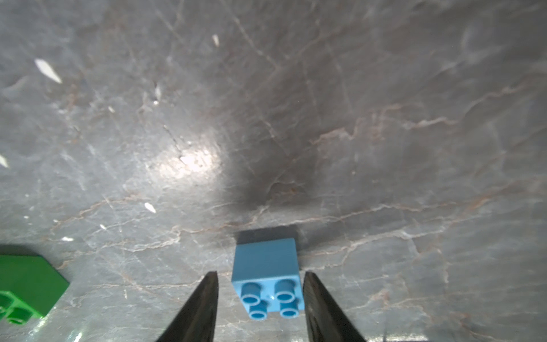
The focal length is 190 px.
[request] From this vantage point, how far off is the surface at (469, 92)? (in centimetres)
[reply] About 6.2 centimetres from the camera.
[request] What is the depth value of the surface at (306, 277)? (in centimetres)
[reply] Estimated at 8.4 centimetres.
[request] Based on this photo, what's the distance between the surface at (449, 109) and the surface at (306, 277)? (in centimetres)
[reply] I'd say 7.9 centimetres.
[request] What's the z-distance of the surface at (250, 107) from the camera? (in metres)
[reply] Somewhere near 0.066 metres.
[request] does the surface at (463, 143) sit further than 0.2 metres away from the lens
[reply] no
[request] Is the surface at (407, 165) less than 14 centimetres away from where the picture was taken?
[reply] yes
